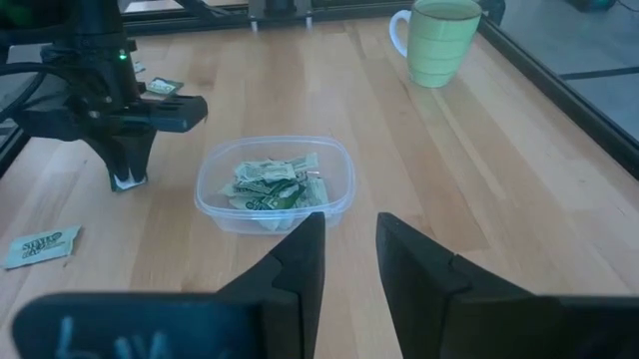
Which direction, right or left, gets the whitish packet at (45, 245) over to the green mug?

right

In the image, should the green mug move up or down to reach the whitish packet?

down

